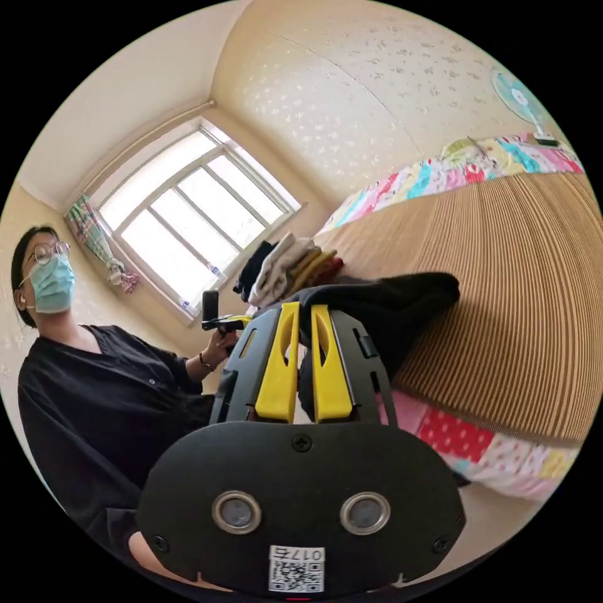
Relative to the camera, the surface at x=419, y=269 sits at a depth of 38.3 cm.
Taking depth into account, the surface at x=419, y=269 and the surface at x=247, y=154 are 226.1 cm apart.
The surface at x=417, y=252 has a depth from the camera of 42.3 cm.
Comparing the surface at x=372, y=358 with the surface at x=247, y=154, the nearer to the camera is the surface at x=372, y=358.
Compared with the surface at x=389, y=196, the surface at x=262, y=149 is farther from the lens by 71.0 cm.
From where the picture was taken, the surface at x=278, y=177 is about 172.1 cm away.
